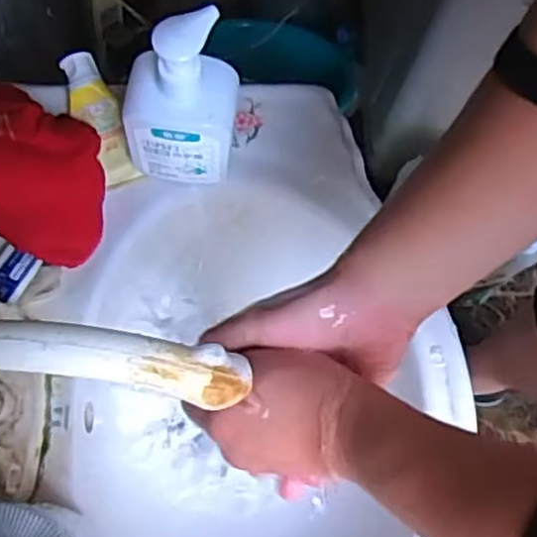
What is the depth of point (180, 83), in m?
0.51
